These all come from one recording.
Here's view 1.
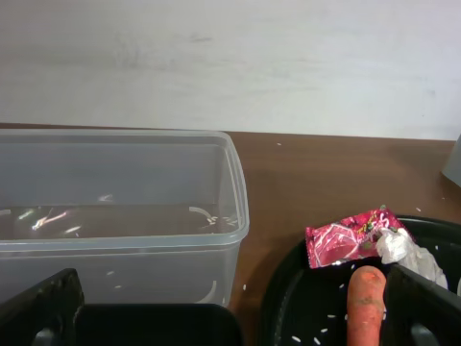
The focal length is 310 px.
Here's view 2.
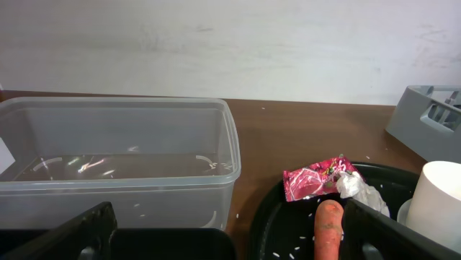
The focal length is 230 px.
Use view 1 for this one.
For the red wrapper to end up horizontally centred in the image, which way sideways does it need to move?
left
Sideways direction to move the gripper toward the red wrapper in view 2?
right
